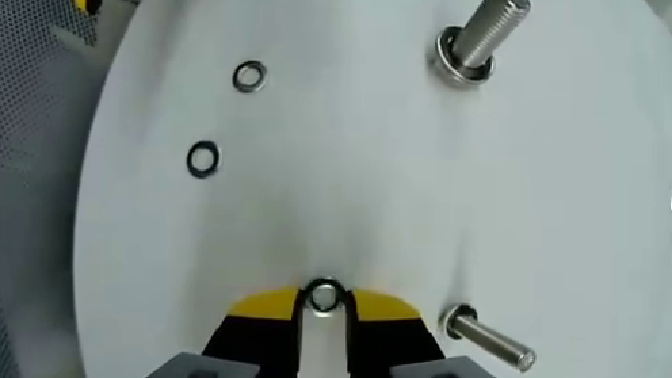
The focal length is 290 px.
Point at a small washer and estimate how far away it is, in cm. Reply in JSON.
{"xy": [203, 145], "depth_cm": 13.8}
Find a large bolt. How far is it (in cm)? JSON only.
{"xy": [462, 52], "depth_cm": 12.3}
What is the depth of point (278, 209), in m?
0.132
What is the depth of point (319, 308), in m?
0.123
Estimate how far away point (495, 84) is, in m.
0.144
